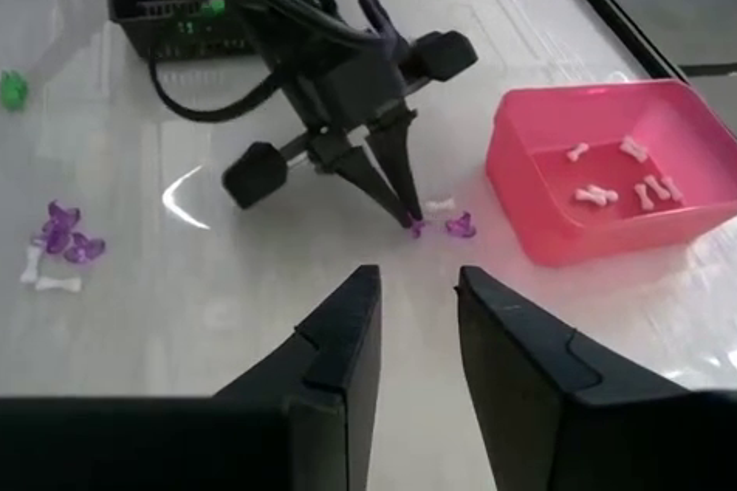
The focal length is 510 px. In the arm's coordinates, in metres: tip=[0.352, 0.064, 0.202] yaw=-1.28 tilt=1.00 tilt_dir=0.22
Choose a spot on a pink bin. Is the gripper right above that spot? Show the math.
Pink bin: at (618, 180)
Where the gripper would land: (360, 467)
Error right in the image ≈ 0.217 m
Error up in the image ≈ 0.229 m
Image right, in the arm's axes = (cos(yaw), sin(yaw)) = (cos(-1.28), sin(-1.28)) = (0.287, -0.958)
Image up, in the arm's axes = (-sin(yaw), cos(yaw)) = (0.958, 0.287)
Move = error right × image right + error up × image up = 0.217 × (0.287, -0.958) + 0.229 × (0.958, 0.287) = (0.282, -0.142) m
New position = tip + move = (0.352, 0.064) + (0.282, -0.142) = (0.634, -0.078) m
Distance to move = √(0.282² + (-0.142)²) = 0.316 m
Lined up (within 0.02 m)? 0.316 ≥ 0.02, so no
